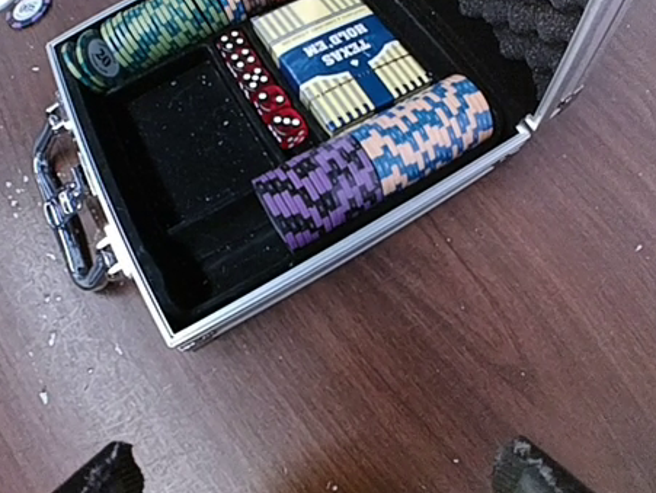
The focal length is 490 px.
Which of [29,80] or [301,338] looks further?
[29,80]

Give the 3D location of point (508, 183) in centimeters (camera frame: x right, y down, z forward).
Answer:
(10.1, -3.4, 26.4)

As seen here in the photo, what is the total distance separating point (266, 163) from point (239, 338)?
0.304 ft

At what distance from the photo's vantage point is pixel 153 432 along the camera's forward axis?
226mm

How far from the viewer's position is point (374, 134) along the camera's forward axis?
0.729 feet

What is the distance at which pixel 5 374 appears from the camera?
231 mm

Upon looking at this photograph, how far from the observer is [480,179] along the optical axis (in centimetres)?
26.4

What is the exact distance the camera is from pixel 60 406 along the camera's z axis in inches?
8.97

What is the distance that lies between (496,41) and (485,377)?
0.174 meters

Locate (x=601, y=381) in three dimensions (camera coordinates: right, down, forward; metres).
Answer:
(0.147, 0.075, 0.233)

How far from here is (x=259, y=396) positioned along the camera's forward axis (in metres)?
0.233

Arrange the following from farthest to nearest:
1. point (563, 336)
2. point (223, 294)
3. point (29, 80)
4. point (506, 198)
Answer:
1. point (29, 80)
2. point (506, 198)
3. point (563, 336)
4. point (223, 294)

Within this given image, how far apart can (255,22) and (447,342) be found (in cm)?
20.6

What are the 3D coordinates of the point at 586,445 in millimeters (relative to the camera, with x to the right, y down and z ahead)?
(137, 107, 224)

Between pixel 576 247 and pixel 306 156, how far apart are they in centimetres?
15.9

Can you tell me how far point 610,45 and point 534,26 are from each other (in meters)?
0.150

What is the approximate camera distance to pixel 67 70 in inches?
9.67

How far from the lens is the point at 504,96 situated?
0.234 metres

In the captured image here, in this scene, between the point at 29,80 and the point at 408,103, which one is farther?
the point at 29,80

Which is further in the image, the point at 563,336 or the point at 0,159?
the point at 0,159

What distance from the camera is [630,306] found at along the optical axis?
24.4 centimetres

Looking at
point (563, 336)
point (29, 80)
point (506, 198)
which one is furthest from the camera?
point (29, 80)
